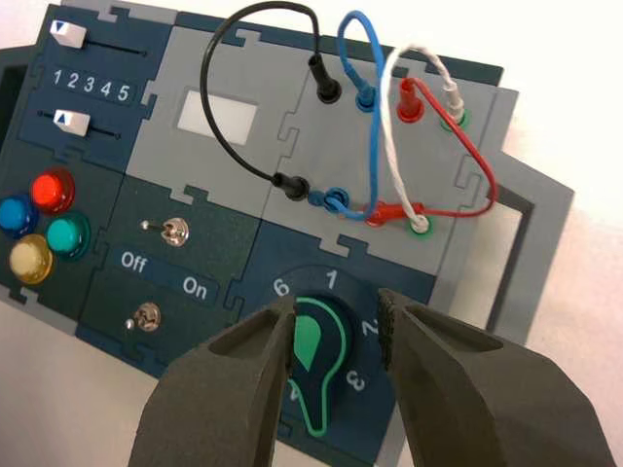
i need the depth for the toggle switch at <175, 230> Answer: 9.5 in
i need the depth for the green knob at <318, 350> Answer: 7.7 in
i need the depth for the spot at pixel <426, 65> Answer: 8.4 in
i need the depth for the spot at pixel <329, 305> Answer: 7.8 in
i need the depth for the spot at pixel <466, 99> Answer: 8.1 in
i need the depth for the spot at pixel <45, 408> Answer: 14.5 in
